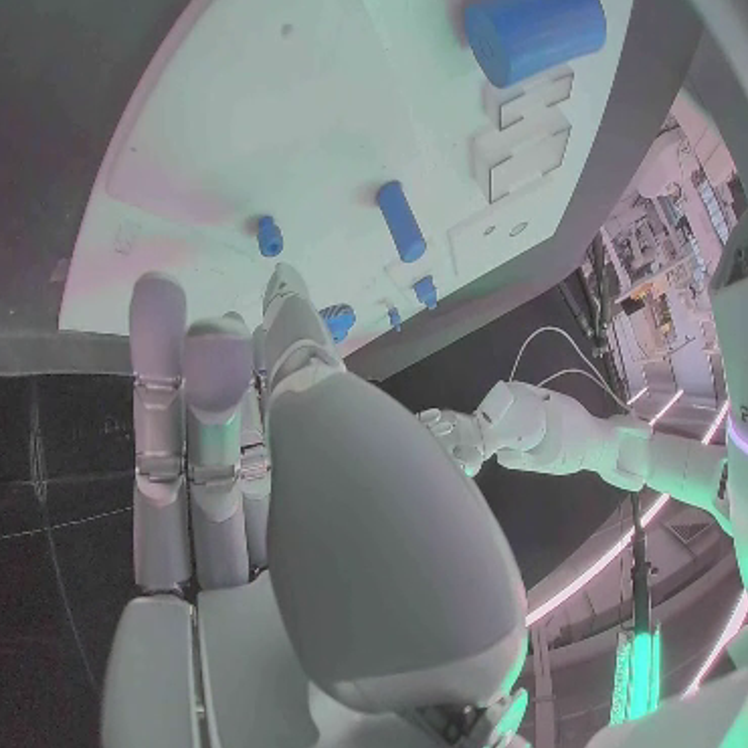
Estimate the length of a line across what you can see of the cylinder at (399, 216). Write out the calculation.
Real size ≈ 4.2 cm
Opposite edges: (386, 185), (417, 260)
Apparent size = √((417 - 386)² + (260 - 185)²) = 81 px
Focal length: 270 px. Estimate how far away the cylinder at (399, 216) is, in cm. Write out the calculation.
Distance = focal length × real size / apparent size = 270 × 4.2 / 81 = 14.0 cm
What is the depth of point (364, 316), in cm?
34.3
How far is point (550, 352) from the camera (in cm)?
63.3
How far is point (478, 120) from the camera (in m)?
0.120
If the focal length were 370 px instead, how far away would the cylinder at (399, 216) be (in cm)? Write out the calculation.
Distance = focal length × real size / apparent size = 370 × 4.2 / 81 = 19.2 cm
